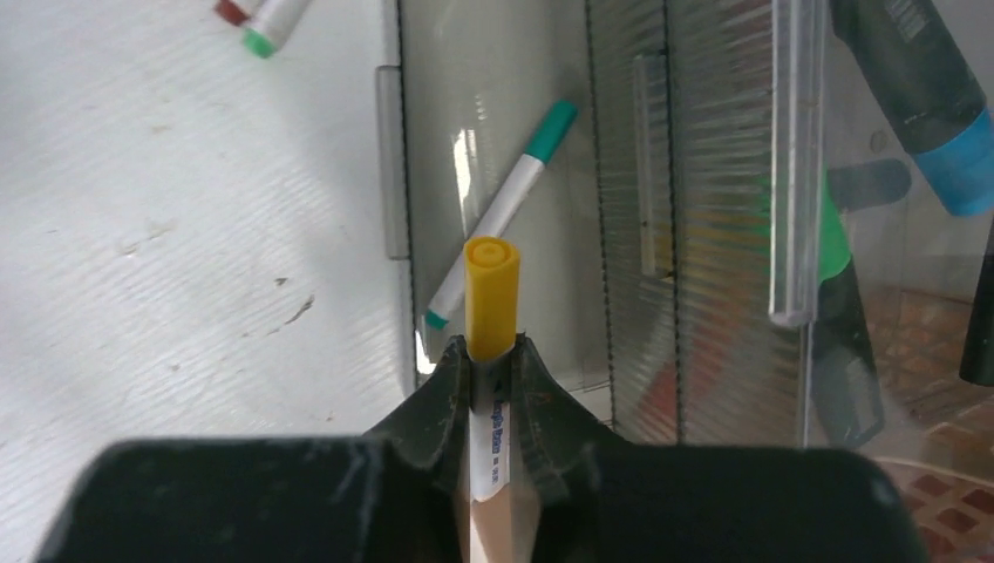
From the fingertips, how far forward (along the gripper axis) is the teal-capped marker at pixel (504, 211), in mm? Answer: That'd be 95 millimeters.
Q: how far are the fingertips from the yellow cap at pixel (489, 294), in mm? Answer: The gap is 41 millimeters.
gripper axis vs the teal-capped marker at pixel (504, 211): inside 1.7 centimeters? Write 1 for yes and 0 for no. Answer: 0
